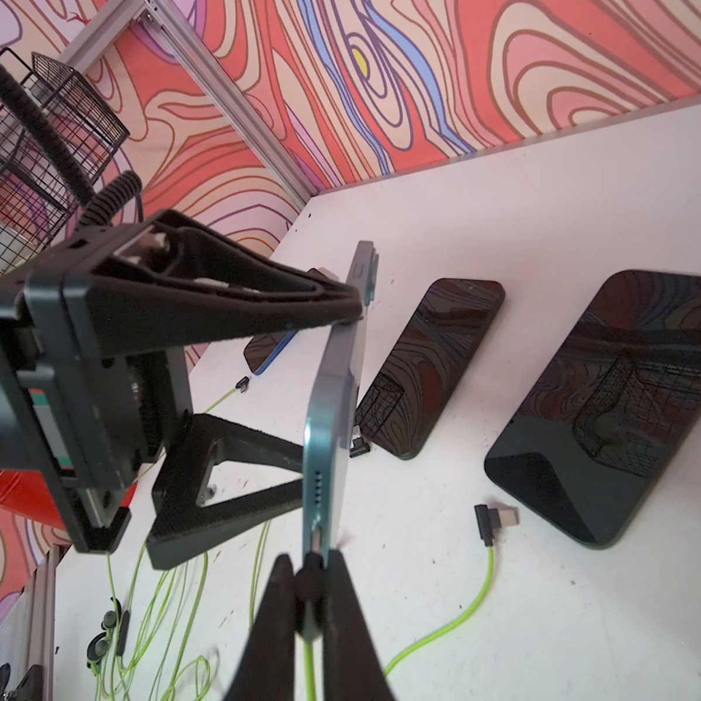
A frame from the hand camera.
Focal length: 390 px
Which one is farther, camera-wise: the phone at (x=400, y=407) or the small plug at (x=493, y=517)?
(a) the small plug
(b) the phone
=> b
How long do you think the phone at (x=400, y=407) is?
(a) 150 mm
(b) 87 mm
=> a
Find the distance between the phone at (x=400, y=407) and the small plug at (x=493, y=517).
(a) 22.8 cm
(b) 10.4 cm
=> b
